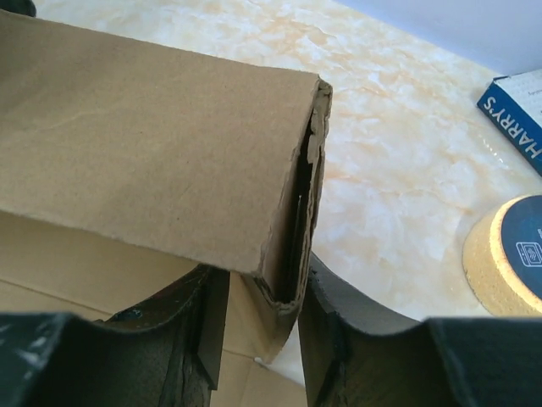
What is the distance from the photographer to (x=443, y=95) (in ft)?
1.175

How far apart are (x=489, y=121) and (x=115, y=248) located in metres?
0.378

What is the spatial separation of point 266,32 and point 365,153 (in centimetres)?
20.1

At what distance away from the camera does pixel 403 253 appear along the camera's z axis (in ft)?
0.872

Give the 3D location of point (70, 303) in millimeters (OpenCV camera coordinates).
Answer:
(-141, 69, 231)

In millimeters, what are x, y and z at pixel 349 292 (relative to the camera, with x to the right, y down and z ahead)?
(22, 24, 92)

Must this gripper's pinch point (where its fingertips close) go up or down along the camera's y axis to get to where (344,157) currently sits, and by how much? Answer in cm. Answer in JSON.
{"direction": "up", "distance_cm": 6.6}

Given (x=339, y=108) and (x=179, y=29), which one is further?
(x=179, y=29)

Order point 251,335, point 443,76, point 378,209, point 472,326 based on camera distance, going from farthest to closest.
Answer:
1. point 443,76
2. point 378,209
3. point 251,335
4. point 472,326

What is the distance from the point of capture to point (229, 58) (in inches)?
14.46

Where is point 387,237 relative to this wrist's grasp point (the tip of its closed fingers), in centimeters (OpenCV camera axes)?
(9.9, 0.6, 12.2)

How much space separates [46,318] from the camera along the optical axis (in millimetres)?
34

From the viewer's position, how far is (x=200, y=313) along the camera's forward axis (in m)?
0.084

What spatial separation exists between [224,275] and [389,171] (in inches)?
8.89

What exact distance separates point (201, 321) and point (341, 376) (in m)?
0.038

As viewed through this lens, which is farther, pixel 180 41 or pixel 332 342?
pixel 180 41

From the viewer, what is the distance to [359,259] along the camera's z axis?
0.858 ft

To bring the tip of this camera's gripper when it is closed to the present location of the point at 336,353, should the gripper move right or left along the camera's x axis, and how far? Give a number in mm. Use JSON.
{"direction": "right", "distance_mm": 17}

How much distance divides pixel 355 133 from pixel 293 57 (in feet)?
0.405

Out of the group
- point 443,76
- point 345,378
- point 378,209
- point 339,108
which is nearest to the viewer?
point 345,378

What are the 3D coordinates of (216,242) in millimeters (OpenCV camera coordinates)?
(-11, 7, 66)

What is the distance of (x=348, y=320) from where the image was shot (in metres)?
0.071

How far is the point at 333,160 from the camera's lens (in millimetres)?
307

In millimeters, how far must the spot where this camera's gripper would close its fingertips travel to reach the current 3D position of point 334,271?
122

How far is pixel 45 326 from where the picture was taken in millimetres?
33

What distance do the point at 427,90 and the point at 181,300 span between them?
1.212ft
